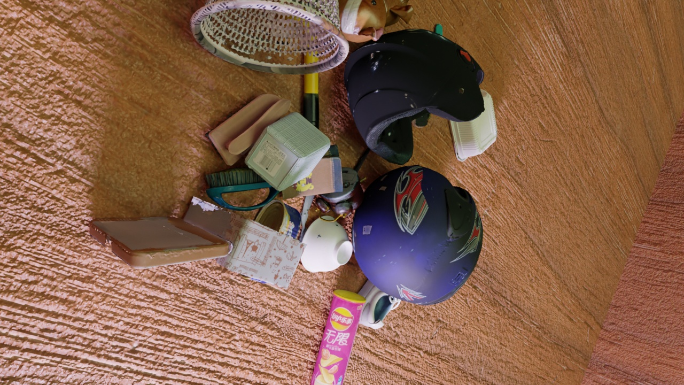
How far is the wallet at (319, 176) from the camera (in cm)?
89.6
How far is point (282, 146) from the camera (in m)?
0.75
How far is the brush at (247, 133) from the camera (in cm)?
80.1
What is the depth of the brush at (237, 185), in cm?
81.9
